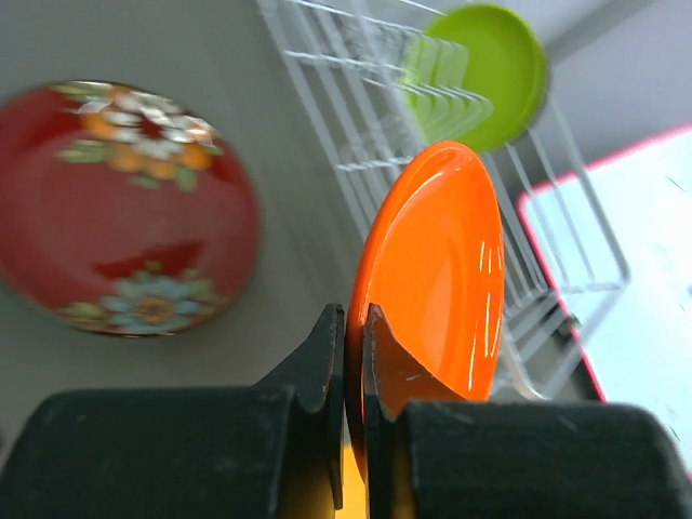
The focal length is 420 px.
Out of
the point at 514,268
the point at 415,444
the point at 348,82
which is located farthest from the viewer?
the point at 514,268

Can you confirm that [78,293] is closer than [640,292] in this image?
Yes

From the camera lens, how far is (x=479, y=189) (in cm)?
20.1

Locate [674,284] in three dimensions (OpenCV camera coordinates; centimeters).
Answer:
(43.3, 3.3, 56.0)

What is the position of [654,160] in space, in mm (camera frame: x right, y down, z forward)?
(415, -136, 571)

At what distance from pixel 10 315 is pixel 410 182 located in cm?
20.6

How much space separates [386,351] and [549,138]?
759 millimetres

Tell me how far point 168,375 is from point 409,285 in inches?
6.26

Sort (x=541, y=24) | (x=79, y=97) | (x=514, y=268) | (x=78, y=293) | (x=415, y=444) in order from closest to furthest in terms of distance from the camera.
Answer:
(x=415, y=444)
(x=78, y=293)
(x=79, y=97)
(x=514, y=268)
(x=541, y=24)

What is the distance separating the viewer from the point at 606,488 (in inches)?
1.14

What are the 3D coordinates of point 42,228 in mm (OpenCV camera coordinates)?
(-161, -16, 218)

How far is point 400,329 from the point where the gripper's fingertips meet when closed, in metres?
0.03

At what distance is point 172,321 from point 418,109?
0.33 meters

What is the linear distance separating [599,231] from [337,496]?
1.919 feet

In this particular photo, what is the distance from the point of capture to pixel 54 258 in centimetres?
21.7

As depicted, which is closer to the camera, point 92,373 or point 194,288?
point 92,373

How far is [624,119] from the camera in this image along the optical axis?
0.69 m

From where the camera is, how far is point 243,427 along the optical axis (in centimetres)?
3.2

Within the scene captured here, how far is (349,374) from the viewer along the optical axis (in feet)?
0.34

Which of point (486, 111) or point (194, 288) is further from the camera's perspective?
point (486, 111)

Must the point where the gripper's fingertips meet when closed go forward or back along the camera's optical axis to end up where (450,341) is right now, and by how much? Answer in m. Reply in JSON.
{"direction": "forward", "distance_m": 0.056}

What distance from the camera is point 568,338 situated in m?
0.56

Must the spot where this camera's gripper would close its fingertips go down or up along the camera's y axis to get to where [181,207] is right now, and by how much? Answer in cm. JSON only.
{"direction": "up", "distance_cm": 5.4}

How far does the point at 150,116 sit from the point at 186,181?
47 mm

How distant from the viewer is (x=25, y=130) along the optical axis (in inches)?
8.75

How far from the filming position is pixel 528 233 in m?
0.55

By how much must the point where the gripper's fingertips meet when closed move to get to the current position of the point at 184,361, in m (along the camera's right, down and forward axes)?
(-0.101, 0.042, 0.104)
